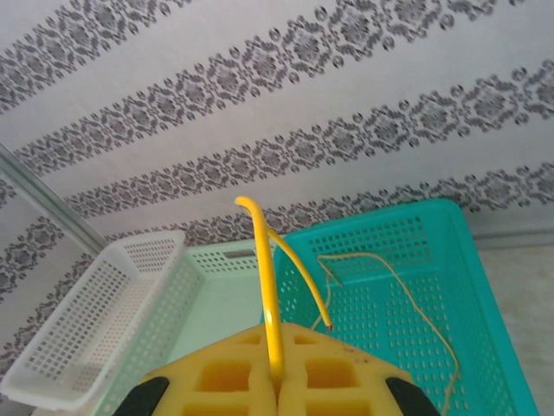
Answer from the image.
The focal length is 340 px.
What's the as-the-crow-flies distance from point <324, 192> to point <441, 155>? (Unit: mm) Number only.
182
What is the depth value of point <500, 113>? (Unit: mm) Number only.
393
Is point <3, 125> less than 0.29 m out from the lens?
Nope.
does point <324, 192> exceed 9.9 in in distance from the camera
Yep.
